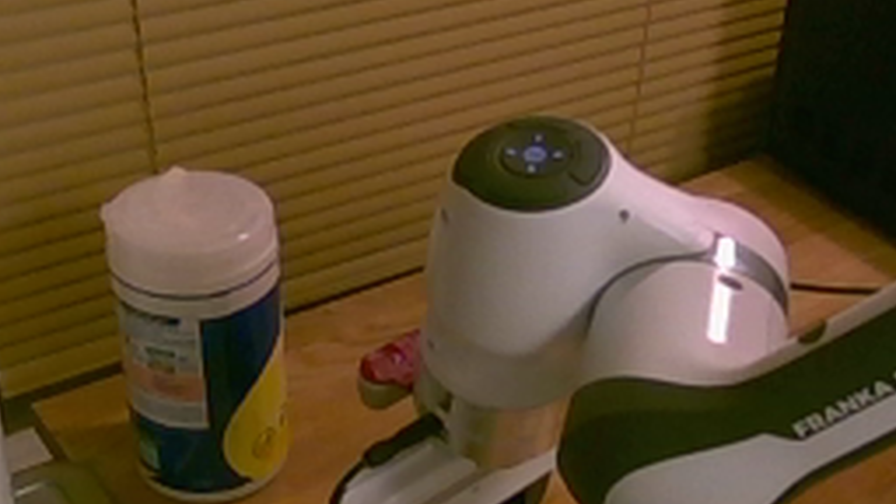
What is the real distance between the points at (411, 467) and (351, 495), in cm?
3.4
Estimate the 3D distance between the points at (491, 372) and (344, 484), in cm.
9.6
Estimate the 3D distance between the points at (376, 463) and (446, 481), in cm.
4.9
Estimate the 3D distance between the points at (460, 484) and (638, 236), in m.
0.20
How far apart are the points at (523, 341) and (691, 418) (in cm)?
11.1
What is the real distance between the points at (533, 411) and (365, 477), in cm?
9.2
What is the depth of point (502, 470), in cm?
77.5
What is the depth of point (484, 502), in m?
0.79
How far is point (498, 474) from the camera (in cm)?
77.5
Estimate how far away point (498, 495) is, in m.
0.79
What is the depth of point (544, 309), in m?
0.64
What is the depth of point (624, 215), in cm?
63.2
